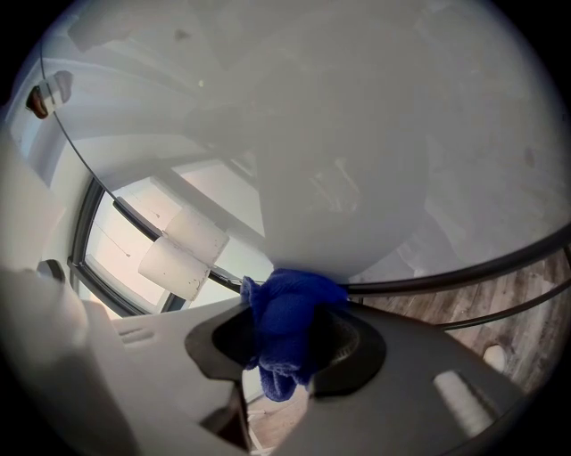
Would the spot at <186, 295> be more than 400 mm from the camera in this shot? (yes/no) no
